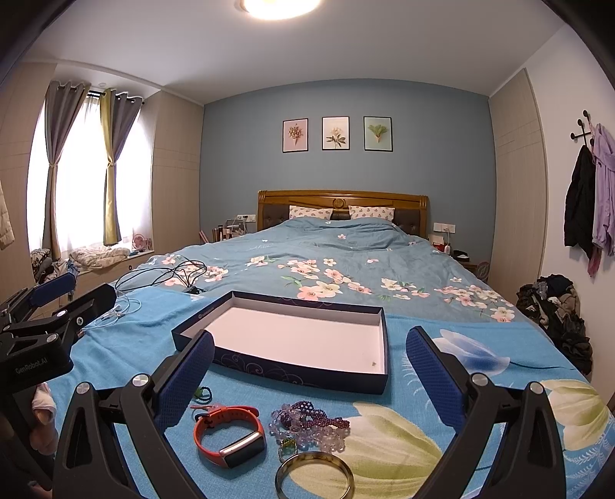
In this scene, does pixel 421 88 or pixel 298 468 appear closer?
pixel 298 468

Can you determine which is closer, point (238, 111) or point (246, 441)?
point (246, 441)

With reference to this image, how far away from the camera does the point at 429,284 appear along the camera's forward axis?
2.950ft

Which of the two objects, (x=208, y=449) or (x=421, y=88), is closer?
(x=208, y=449)

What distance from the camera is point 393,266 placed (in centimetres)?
115.5

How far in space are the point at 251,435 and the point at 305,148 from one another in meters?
2.62

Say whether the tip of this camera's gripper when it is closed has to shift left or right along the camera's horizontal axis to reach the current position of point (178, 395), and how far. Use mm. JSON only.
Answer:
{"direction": "left", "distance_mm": 50}

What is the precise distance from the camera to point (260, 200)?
2.56 m

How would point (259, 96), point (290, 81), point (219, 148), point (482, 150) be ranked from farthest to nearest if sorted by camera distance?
point (219, 148) → point (259, 96) → point (290, 81) → point (482, 150)

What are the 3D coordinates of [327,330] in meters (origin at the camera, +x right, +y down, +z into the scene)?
(0.031, 0.108, 0.385)

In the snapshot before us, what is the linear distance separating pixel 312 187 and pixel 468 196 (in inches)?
67.60

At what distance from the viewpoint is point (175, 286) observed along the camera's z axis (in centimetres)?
81.6

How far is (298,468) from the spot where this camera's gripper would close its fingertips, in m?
0.14

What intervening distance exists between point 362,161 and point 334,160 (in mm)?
300

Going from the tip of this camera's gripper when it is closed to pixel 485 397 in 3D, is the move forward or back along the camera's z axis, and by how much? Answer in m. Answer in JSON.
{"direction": "back", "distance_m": 0.078}

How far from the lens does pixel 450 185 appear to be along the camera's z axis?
204.1cm

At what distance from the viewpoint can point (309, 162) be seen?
238.3 centimetres

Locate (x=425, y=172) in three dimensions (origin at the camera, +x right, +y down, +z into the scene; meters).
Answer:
(1.204, -0.969, 2.089)

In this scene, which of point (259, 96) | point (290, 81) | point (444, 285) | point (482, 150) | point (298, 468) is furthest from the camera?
point (259, 96)

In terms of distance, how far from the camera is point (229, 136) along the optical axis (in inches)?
99.88

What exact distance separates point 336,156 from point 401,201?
2.699 feet

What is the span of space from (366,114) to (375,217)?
3.802 feet

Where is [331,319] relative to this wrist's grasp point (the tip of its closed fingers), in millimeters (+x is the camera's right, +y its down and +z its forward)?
(40, 61, 289)

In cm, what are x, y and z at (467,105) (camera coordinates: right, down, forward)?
(177.2, -179.7, 172.2)

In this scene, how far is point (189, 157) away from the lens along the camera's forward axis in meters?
2.50

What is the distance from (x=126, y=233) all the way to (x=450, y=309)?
3.01 metres

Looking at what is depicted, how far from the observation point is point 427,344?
0.295 feet
